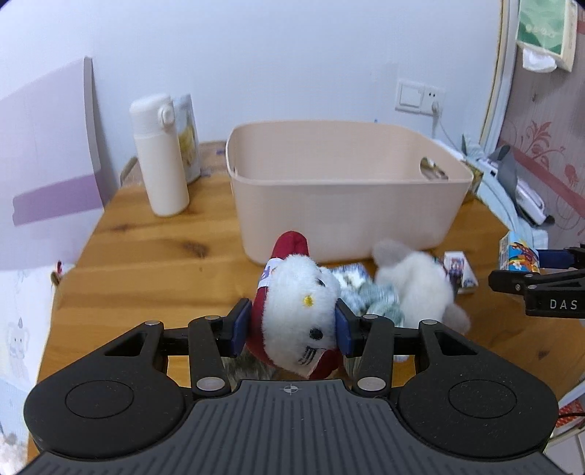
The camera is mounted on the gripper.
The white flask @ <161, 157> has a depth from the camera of thirty-three centimetres.
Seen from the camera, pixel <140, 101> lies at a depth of twenty-nine centimetres.
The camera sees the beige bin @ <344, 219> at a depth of twenty-seven centimetres.
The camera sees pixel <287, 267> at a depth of fourteen centimetres.
